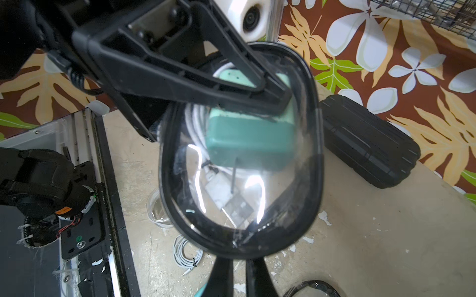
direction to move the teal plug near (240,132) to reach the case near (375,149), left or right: right
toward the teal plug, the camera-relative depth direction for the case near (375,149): closer
